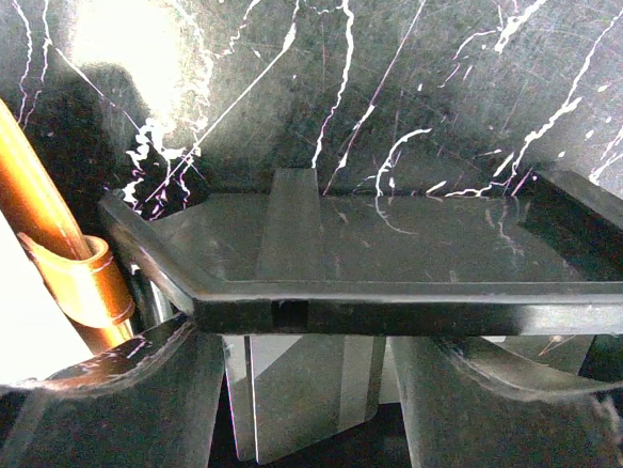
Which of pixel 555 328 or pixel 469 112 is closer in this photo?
pixel 555 328

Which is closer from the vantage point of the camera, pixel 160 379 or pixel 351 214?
pixel 160 379

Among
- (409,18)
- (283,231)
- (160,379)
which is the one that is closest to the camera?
(160,379)

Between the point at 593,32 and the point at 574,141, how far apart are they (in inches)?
1.34

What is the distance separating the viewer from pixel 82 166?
5.72 inches

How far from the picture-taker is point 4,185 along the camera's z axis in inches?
4.07

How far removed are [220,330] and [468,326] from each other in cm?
5.1

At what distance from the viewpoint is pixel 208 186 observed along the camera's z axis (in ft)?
0.491

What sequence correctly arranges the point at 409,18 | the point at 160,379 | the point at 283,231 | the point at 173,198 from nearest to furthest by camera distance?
the point at 160,379 < the point at 283,231 < the point at 409,18 < the point at 173,198

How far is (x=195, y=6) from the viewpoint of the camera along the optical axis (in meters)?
0.124

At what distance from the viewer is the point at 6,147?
0.099m

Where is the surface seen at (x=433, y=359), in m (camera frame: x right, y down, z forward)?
(0.028, 0.028, 0.093)

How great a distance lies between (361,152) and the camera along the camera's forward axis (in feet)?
0.475

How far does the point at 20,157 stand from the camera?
10.0 cm

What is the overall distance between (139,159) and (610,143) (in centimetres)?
16.4

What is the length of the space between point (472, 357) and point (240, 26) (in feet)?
0.365

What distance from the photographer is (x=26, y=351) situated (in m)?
0.120

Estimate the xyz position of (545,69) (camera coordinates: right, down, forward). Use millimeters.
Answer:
(75, -53, 133)

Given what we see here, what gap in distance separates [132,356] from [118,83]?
9.0cm

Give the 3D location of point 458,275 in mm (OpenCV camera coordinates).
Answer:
(35, 10, 98)

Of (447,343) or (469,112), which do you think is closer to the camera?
(447,343)

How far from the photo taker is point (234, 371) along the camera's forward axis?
5.49 inches

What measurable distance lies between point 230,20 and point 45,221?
0.078m
